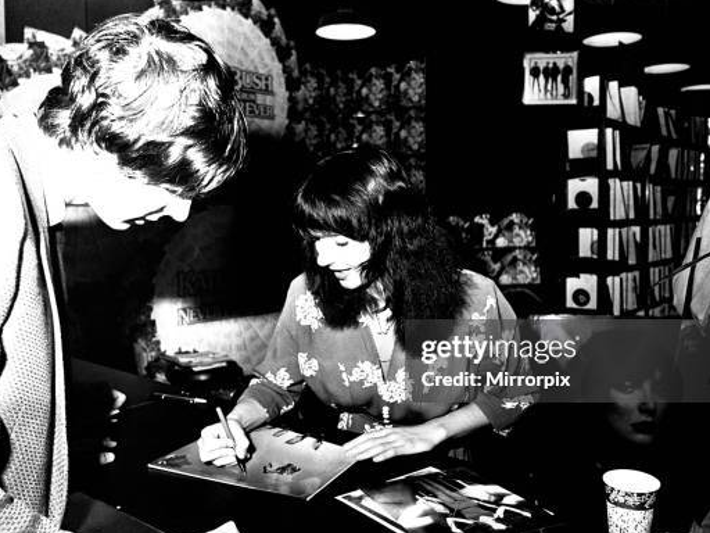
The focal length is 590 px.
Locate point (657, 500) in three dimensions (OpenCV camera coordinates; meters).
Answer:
(0.61, 0.47, 1.23)

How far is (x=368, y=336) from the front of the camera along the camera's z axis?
203 cm

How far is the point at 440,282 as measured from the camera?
201 cm

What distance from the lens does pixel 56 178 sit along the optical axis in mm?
1052

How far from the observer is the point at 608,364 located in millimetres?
1743

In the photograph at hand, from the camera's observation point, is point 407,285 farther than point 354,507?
Yes

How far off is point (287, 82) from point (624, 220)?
3175 mm

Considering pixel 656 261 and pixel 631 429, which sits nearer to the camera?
pixel 631 429

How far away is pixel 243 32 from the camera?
396 centimetres

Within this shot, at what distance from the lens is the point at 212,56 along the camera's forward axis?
1087mm

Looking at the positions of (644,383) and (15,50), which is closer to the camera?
(644,383)

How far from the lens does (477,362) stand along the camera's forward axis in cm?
203

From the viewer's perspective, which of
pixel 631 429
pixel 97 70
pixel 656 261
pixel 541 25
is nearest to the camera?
pixel 97 70

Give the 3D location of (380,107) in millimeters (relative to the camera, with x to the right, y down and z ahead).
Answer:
(202, -1264, 4721)

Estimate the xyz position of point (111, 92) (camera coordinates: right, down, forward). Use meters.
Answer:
(-0.42, -0.30, 1.01)

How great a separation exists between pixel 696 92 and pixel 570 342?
735 cm

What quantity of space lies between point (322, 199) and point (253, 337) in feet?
8.07

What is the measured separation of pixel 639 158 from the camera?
5797 millimetres

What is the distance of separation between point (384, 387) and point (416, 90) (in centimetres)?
325

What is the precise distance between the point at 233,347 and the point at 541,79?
2981mm

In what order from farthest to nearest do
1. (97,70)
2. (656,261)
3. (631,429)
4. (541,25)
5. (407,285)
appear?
(656,261)
(541,25)
(407,285)
(631,429)
(97,70)

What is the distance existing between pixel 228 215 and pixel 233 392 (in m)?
1.38

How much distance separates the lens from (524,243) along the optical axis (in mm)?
4701
